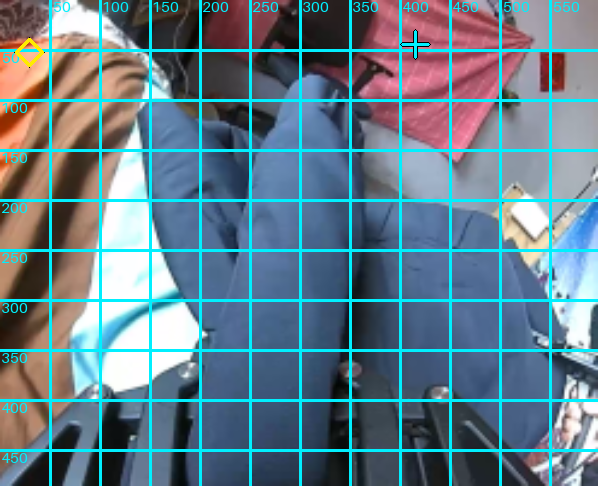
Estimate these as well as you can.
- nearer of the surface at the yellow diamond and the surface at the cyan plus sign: The surface at the yellow diamond
